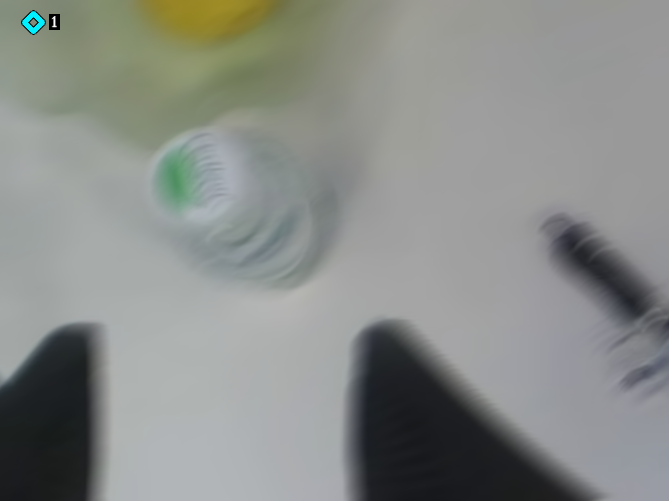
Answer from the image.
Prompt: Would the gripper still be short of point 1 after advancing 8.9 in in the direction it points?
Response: Yes

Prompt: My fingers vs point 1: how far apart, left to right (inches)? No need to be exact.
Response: Left: 4 in

